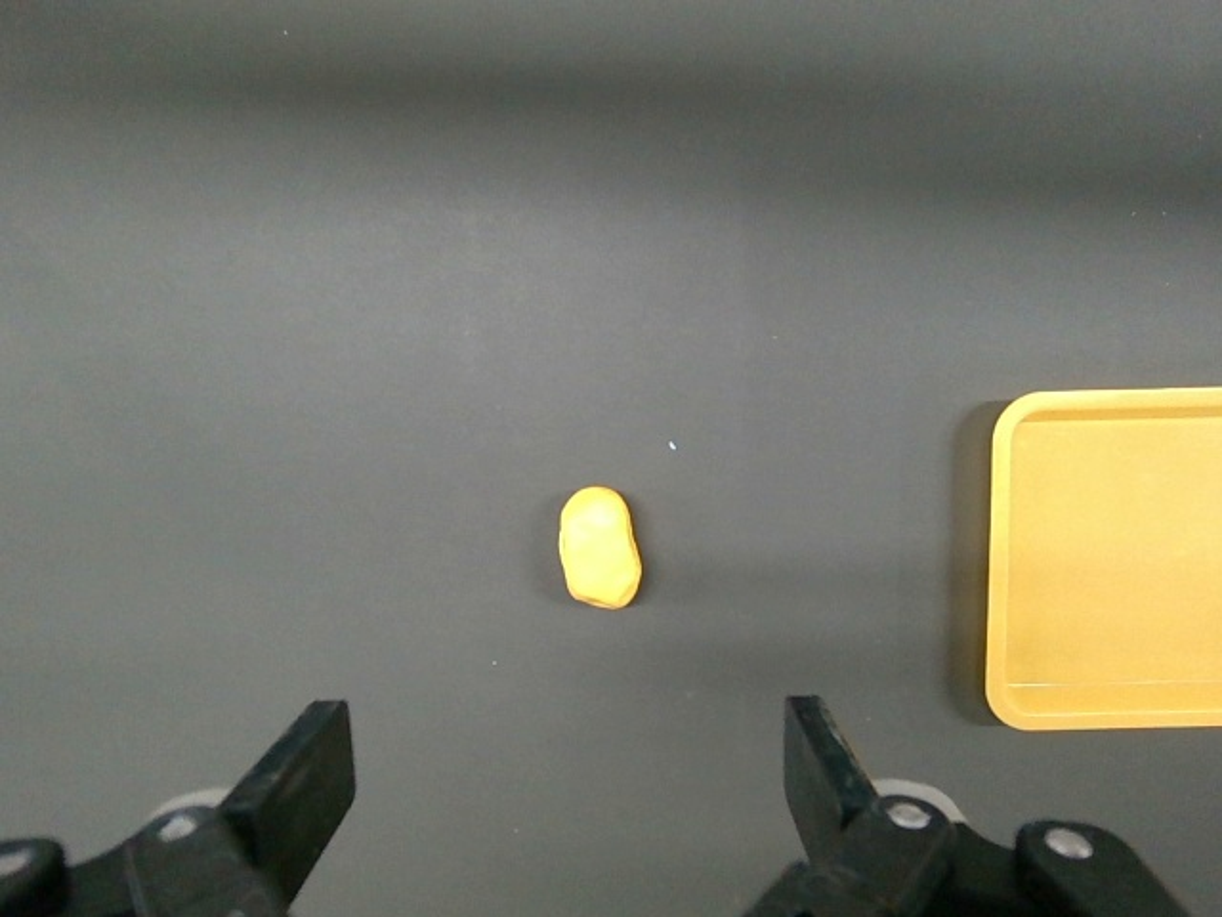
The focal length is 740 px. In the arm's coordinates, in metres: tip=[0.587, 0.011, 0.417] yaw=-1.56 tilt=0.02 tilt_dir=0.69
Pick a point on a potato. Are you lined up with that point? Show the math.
Potato: pixel (600, 547)
Spot straight below the gripper: (611, 513)
Error right in the image ≈ -0.008 m
Error up in the image ≈ -0.025 m
Image right, in the arm's axes = (cos(yaw), sin(yaw)) = (cos(-1.56), sin(-1.56)) = (0.011, -1.000)
Image up, in the arm's axes = (-sin(yaw), cos(yaw)) = (1.000, 0.011)
Move = error right · image right + error up · image up = -0.008 · (0.011, -1.000) + (-0.025) · (1.000, 0.011) = (-0.025, 0.008) m
Goal = tip + move = (0.587, 0.011) + (-0.025, 0.008) = (0.562, 0.019) m
Length of the move = √((-0.025)² + 0.008²) = 0.026 m
Lined up (within 0.02 m)? 0.026 ≥ 0.02, so no
